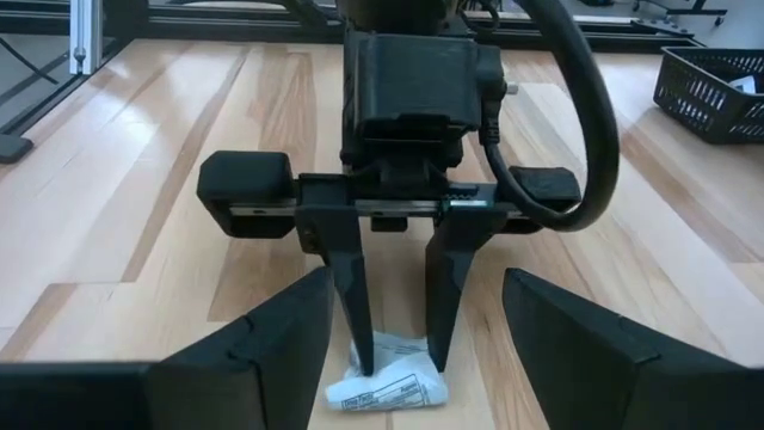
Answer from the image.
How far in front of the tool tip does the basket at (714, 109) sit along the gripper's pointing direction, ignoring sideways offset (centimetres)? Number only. 25.0
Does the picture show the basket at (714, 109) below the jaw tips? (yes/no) no
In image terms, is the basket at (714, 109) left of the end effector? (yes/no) no
